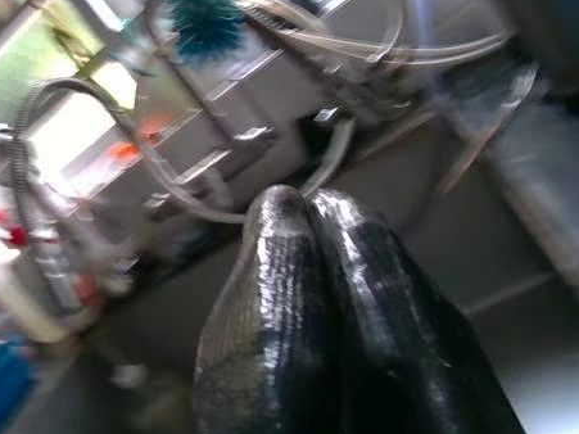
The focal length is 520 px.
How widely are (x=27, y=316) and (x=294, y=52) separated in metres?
0.564

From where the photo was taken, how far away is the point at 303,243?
0.075m

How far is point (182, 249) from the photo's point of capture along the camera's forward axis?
63.7cm

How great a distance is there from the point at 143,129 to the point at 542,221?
444 millimetres

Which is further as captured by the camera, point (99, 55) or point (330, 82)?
point (99, 55)

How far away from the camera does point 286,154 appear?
0.594 metres

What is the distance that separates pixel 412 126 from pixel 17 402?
1.731ft

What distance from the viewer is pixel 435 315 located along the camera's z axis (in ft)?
0.219

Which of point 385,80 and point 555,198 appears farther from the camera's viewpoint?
point 385,80

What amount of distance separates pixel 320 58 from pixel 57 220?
1.482 feet

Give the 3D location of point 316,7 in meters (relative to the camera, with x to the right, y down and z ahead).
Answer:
(0.029, -0.226, 0.536)

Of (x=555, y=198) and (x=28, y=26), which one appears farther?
(x=28, y=26)

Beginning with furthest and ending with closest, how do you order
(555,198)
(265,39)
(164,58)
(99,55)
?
(99,55) > (164,58) > (265,39) > (555,198)

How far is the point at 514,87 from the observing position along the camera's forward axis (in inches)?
16.26

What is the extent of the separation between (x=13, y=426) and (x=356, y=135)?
472 millimetres

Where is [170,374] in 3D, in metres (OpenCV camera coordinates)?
(-0.153, 0.199, 0.659)

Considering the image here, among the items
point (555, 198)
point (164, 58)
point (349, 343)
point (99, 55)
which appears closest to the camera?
point (349, 343)

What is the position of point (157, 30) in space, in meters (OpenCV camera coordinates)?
(-0.139, -0.197, 0.517)

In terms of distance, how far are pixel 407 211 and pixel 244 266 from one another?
0.501 m

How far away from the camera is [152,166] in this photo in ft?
1.970

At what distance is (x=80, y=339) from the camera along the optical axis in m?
0.671

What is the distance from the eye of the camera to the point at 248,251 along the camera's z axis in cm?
7.4

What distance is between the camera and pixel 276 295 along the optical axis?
0.213 feet
